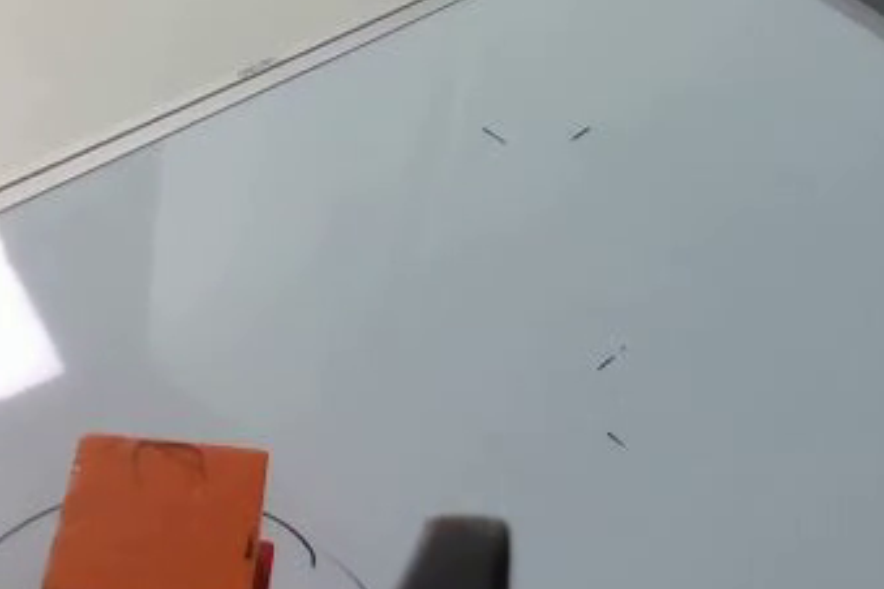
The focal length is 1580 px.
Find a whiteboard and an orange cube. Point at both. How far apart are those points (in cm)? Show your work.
Whiteboard: pixel (619, 251), depth ≈ 66.9 cm
Orange cube: pixel (149, 577), depth ≈ 40.2 cm
Offset across the image ≈ 15.4 cm
Depth offset = 66.9 − 40.2 = 26.7 cm
Straight-line distance = √(offset across the image² + depth offset²) = √(15.4² + 26.7²) = 30.8 cm
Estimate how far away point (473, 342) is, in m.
0.616
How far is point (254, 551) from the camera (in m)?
0.414
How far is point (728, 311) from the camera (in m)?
0.656
